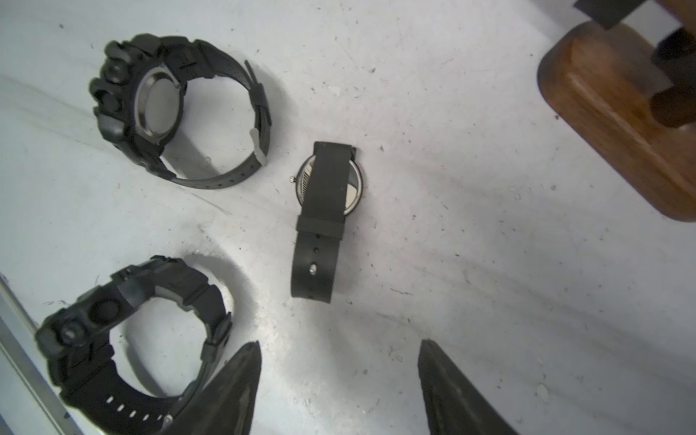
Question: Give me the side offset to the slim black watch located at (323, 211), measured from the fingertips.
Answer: 0.008 m left

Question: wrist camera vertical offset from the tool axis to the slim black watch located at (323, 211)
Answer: 0.038 m up

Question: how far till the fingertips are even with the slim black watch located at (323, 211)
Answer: 0.042 m

